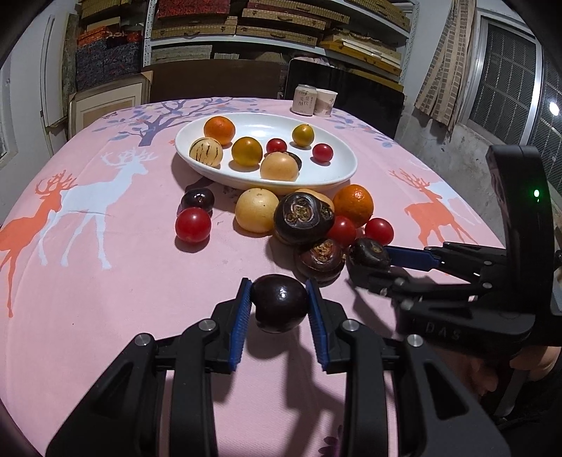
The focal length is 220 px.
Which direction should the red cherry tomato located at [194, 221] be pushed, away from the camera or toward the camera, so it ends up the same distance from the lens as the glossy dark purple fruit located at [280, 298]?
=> toward the camera
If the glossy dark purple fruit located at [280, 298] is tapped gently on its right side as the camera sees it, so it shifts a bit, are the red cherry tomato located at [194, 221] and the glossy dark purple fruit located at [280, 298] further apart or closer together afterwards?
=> closer together
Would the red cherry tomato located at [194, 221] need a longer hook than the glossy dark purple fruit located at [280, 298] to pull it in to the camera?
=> yes
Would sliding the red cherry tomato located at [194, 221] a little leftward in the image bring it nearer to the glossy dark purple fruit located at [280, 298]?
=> no
